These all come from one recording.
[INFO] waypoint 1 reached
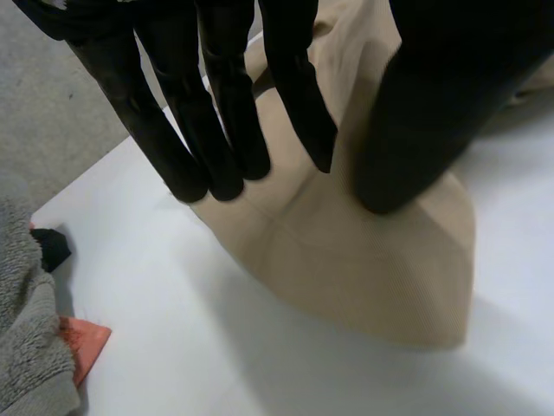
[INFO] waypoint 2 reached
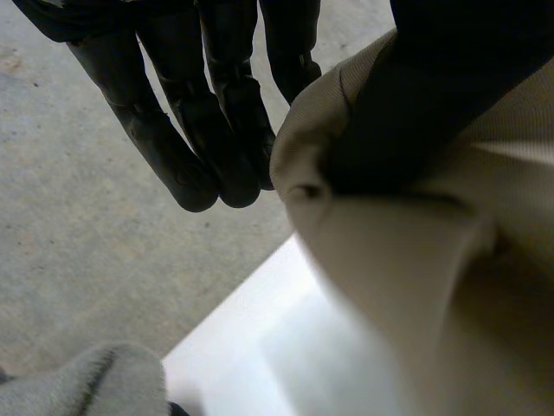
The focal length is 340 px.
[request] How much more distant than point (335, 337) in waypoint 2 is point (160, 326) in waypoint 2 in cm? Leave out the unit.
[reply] 21.3
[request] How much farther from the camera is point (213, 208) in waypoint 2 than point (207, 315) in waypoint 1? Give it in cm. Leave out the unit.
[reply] 30.6
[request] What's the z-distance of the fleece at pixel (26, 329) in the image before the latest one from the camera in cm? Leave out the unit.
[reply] 19.5
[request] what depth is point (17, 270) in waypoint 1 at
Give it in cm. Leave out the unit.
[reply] 23.3
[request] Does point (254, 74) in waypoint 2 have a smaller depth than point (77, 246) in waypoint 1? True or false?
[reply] false
